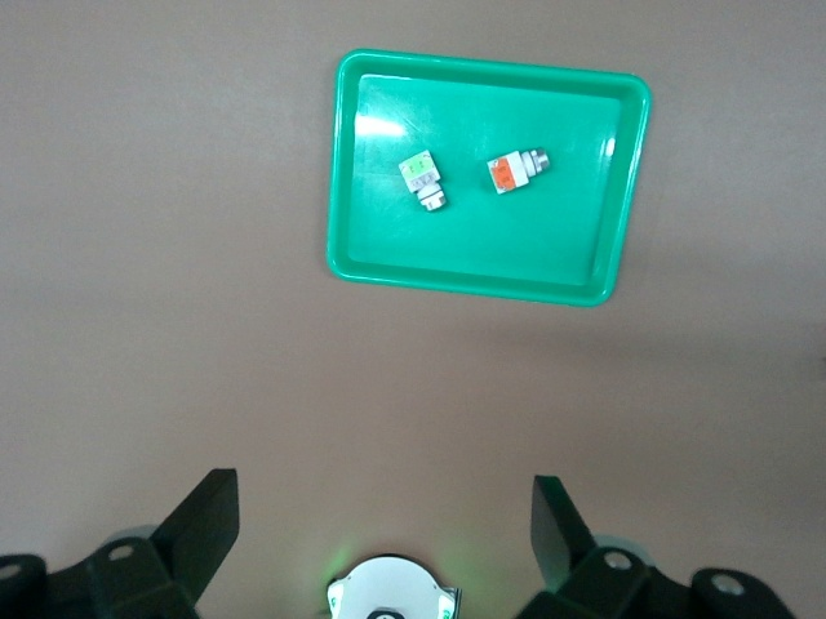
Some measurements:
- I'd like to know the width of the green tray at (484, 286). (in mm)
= 339
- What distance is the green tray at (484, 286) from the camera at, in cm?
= 59.1
